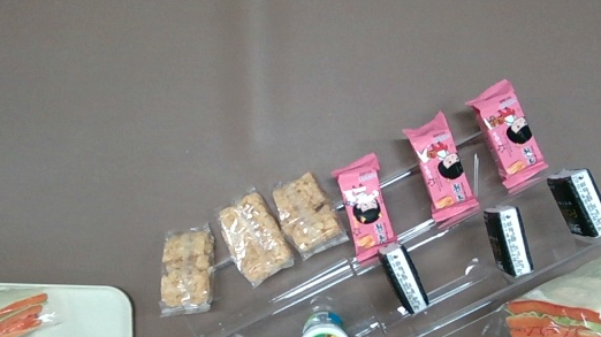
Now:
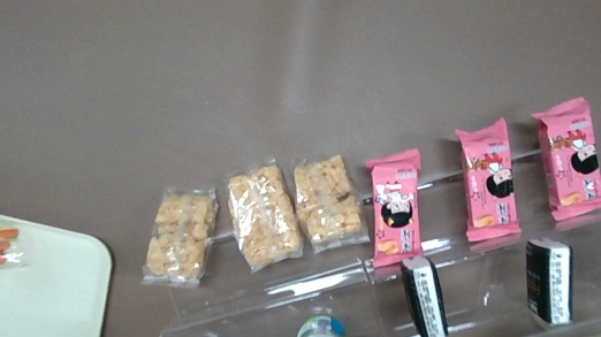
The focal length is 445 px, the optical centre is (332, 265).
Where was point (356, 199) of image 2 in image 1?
[330, 207]
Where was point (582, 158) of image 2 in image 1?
[515, 130]
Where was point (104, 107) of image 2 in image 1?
[100, 174]
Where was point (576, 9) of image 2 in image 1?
[485, 7]
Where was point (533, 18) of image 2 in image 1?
[450, 22]
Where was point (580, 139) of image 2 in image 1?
[511, 115]
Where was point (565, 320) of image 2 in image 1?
[527, 270]
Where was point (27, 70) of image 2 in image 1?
[31, 157]
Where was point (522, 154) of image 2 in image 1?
[466, 138]
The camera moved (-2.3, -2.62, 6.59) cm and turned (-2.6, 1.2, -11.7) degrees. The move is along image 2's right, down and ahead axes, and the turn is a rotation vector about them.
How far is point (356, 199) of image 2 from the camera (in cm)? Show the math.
Match in image 1: (330, 207)
Lens distortion: small
Without the rotation = (330, 207) rotated by (2.6, -1.2, 11.7) degrees = (335, 186)
Disparity in x = 335 - 356 = -21 px
Pixels from centre = 335 - 332 = 3 px
Depth = (focal length · move right - pixels from centre · move ahead) / disparity = (445 · (-2.3) - 3 · 6.59) / (-21) = (-1023.5 - 19.77) / (-21) = -1043.27 / (-21) = 49.7 cm
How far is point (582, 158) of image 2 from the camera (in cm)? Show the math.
Match in image 1: (515, 130)
Lens distortion: small
Without the rotation = (515, 130) rotated by (2.6, -1.2, 11.7) degrees = (532, 149)
Disparity in x = 532 - 582 = -50 px
Pixels from centre = 532 - 332 = 200 px
Depth = (focal length · move right - pixels from centre · move ahead) / disparity = (445 · (-2.3) - 200 · 6.59) / (-50) = (-1023.5 - 1318) / (-50) = -2341.5 / (-50) = 46.8 cm
